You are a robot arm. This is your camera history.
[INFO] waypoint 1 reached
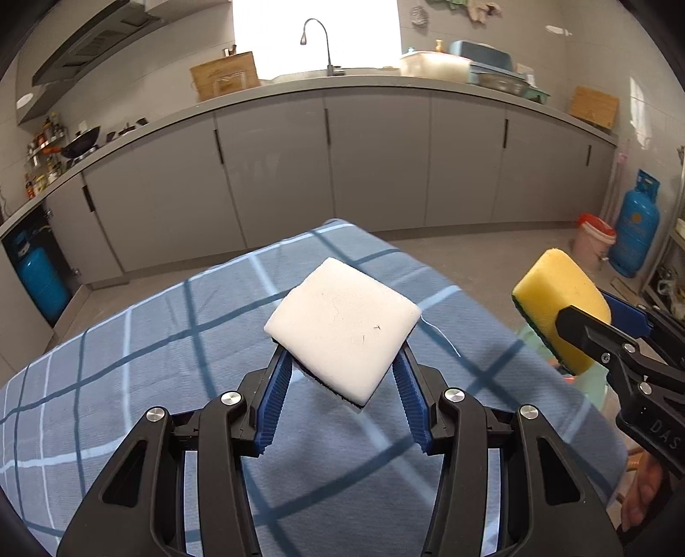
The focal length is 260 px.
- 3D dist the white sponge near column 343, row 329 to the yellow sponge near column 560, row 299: 11.7 centimetres
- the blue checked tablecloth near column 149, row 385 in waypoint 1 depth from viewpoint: 20.3 centimetres
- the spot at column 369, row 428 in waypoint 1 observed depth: 18.2 centimetres
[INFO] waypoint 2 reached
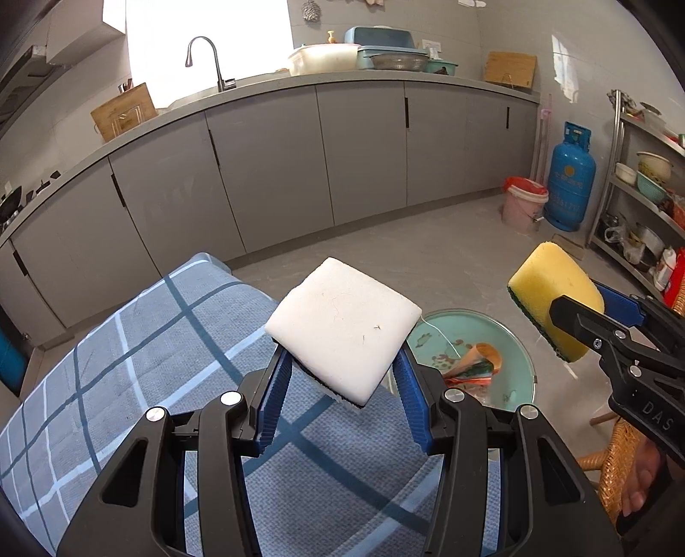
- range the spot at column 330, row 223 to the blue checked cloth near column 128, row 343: 104.1 centimetres
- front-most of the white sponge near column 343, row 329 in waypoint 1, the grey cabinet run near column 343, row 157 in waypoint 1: The white sponge
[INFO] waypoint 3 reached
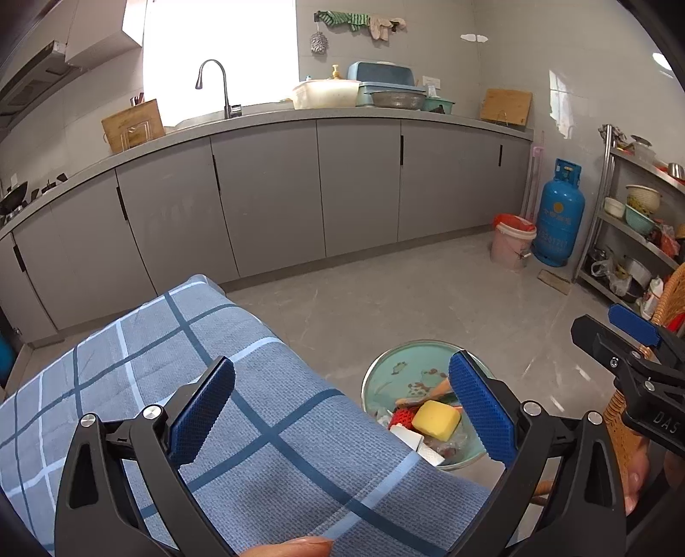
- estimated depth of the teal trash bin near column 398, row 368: 43.3 centimetres
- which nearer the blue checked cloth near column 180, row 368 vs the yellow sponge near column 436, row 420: The blue checked cloth
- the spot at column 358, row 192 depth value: 116.1 centimetres
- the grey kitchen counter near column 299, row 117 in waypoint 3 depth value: 88.0 centimetres
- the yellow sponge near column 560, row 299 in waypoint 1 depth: 10.5 centimetres
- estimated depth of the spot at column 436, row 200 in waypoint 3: 134.8 centimetres
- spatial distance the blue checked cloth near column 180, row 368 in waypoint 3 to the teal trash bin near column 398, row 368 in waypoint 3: 34.1 centimetres
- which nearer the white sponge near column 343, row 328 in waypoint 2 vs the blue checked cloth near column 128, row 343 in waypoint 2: The white sponge
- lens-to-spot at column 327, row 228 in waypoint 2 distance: 122.8 centimetres
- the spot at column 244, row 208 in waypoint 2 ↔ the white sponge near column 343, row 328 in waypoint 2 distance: 102.9 centimetres
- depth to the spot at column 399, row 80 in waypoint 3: 120.7 centimetres
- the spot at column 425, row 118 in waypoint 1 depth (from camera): 88.1 centimetres
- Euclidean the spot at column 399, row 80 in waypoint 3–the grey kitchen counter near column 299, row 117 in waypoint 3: 82.3 centimetres
